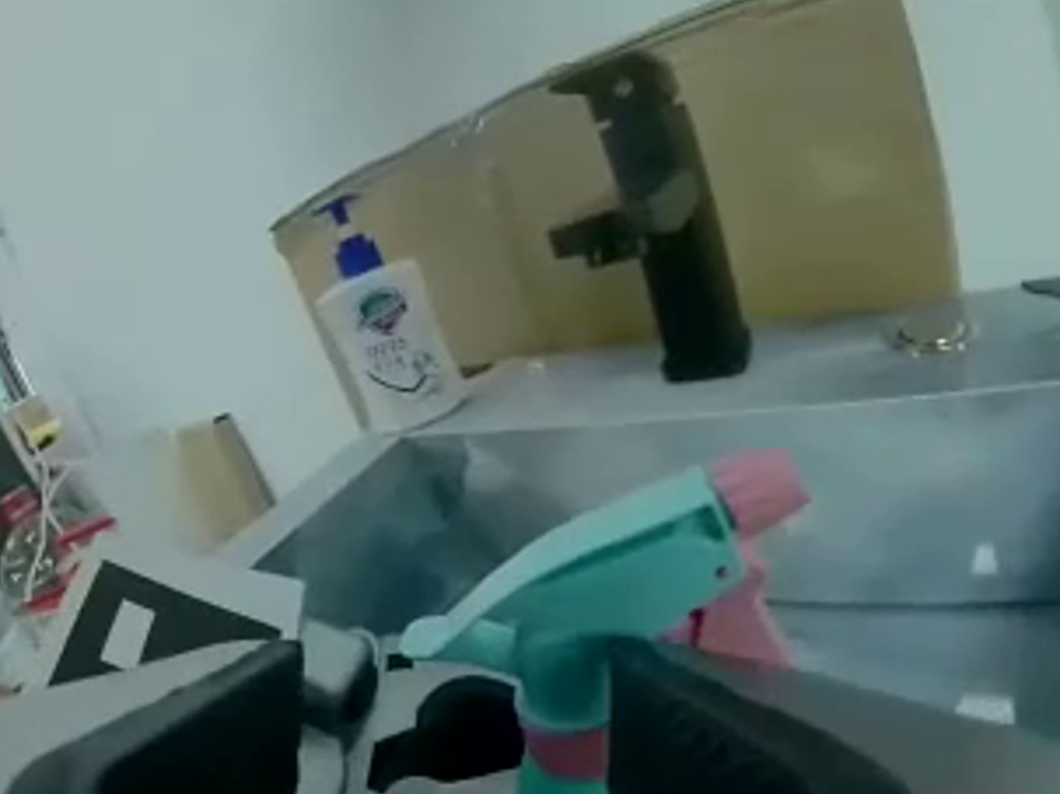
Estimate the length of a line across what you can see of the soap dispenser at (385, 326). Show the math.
Actual span ~ 17.0 cm
Edge pixels: (326, 204), (430, 418)
Span in the image = sqrt((430 - 326)**2 + (418 - 204)**2) = 238 px
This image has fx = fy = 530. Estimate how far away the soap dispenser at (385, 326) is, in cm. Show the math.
Depth = focal length * actual span / span in the image = 530 * 17.0 / 238 = 37.9 cm
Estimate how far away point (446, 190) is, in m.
0.441
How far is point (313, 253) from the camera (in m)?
0.573
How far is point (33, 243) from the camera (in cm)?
112.5
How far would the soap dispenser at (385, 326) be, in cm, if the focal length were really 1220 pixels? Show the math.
Depth = focal length * actual span / span in the image = 1220 * 17.0 / 238 = 87.1 cm
